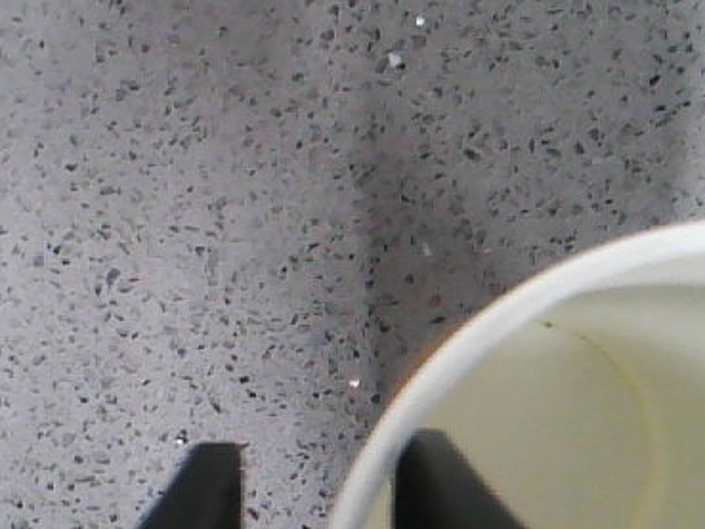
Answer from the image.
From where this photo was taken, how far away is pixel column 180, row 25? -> 21.8 cm
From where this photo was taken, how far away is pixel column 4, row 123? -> 21.5 cm
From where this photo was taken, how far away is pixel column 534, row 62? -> 22.0 cm
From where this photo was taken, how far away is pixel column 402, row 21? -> 21.7 cm
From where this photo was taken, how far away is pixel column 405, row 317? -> 22.1 cm
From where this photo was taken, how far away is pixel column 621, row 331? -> 18.6 cm
